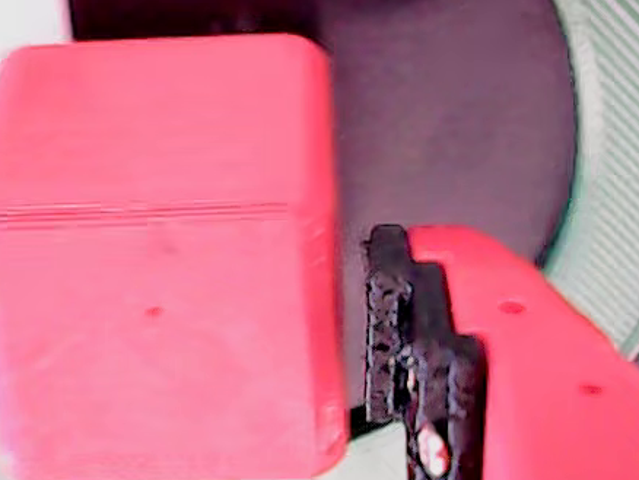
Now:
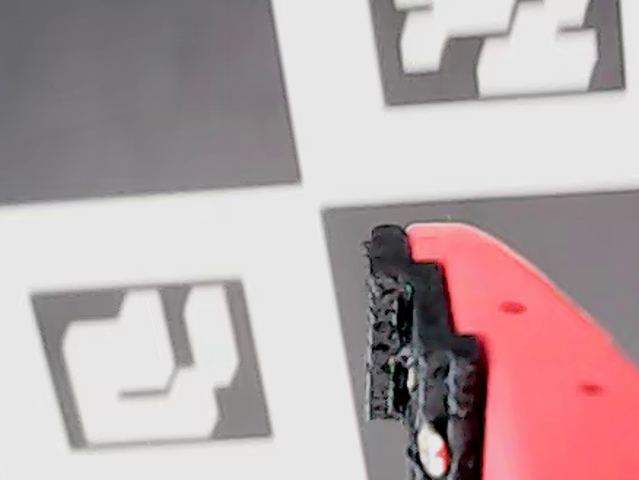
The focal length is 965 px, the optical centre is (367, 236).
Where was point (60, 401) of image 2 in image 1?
out of view
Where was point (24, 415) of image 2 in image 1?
out of view
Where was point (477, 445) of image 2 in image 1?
on the gripper
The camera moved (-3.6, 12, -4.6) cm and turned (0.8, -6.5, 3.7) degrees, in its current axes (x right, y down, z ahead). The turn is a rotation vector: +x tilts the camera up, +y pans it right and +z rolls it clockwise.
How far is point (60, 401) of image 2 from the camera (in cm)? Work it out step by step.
In image 1: out of view, so can't triangulate
Estimated depth ~ 32.9 cm
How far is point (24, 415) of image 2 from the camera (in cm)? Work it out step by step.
In image 1: out of view, so can't triangulate
Estimated depth ~ 33.3 cm
